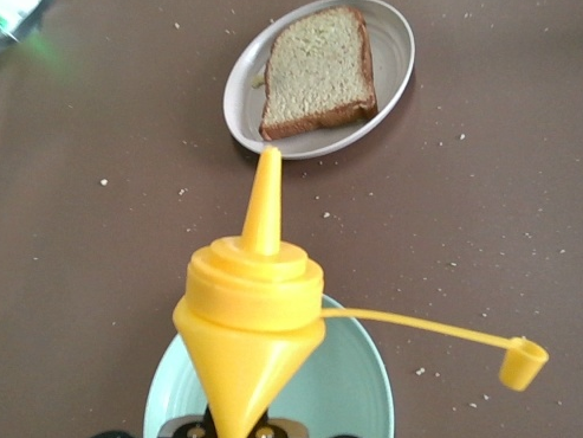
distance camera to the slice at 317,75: 0.445 m
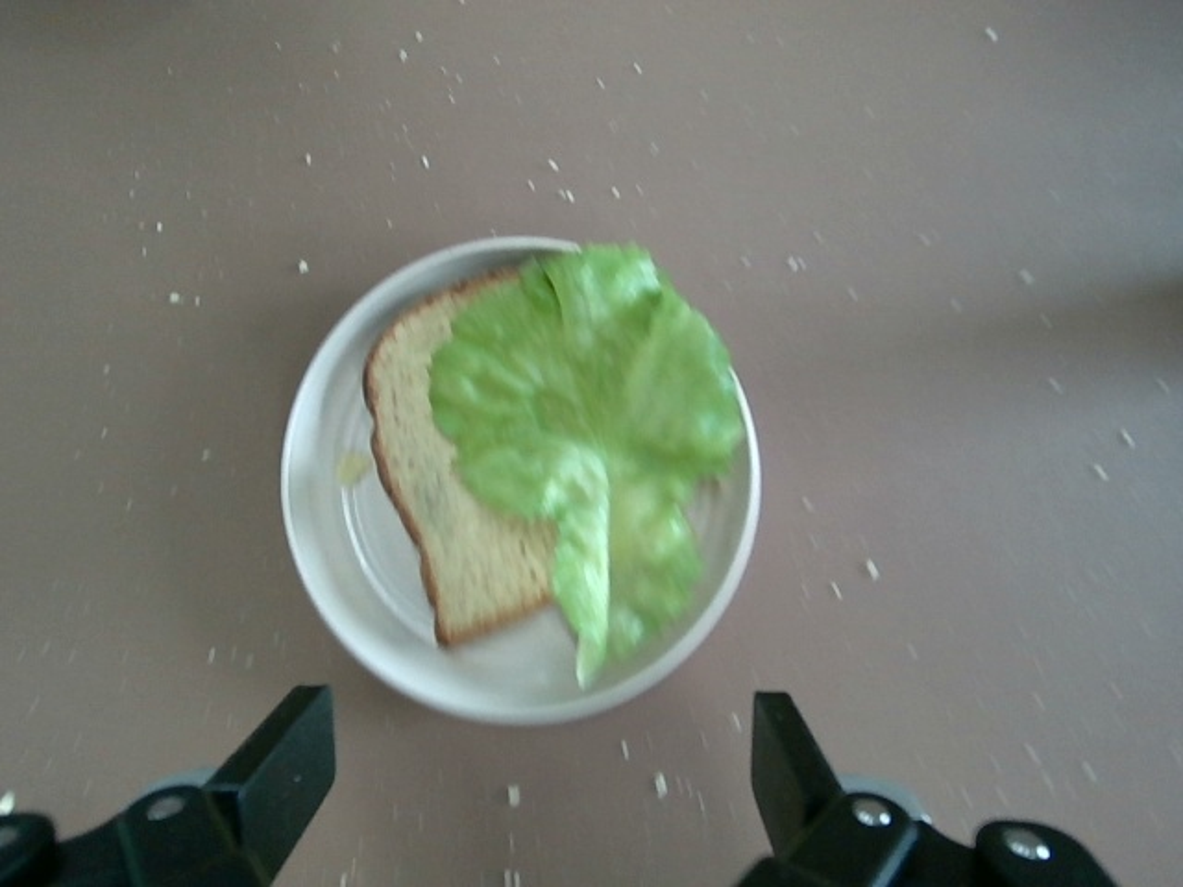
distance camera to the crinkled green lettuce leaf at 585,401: 0.293 m
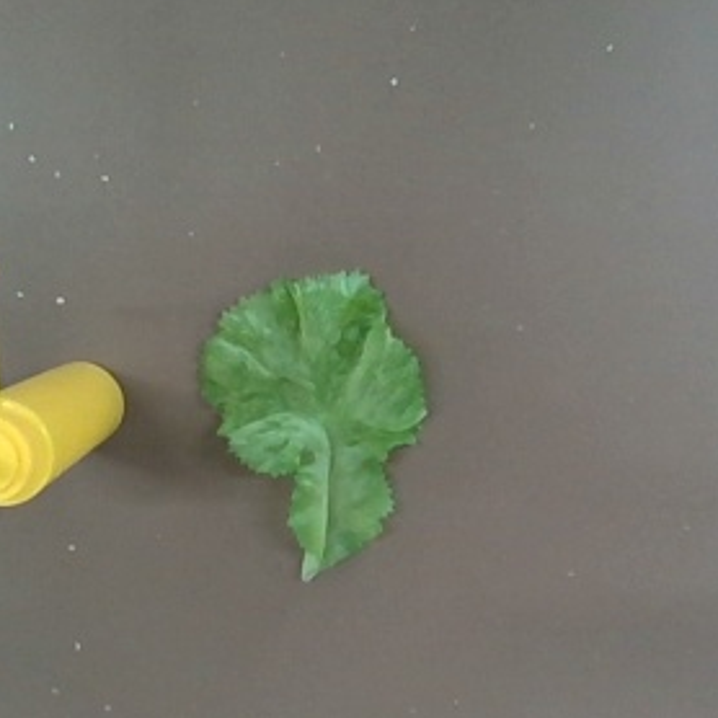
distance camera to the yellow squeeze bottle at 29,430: 0.421 m
